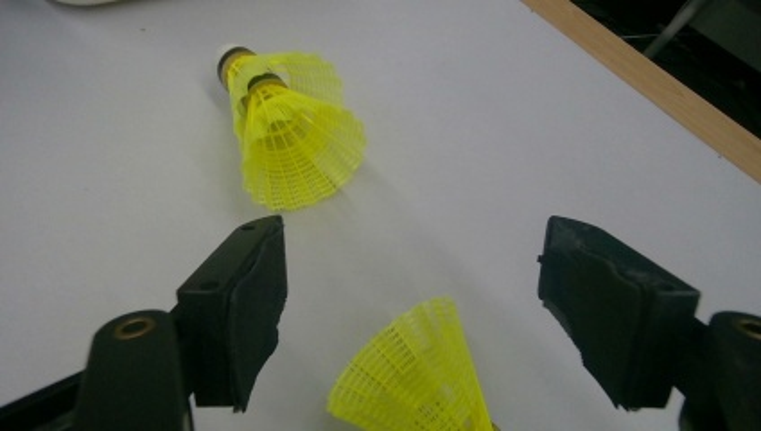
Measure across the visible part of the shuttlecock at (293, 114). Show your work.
True span ≈ 7.8 cm
Opposite edges: (280, 55), (314, 202)
Span in the image = √((314 - 280)² + (202 - 55)²) = 151 px
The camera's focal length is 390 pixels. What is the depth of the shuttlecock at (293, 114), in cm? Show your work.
Depth = focal length × true span / span in the image = 390 × 7.8 / 151 = 20.1 cm
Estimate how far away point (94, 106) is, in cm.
21.7
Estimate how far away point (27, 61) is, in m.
0.222
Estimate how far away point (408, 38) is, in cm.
30.1
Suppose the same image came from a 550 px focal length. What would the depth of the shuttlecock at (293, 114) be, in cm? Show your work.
Depth = focal length × true span / span in the image = 550 × 7.8 / 151 = 28.4 cm
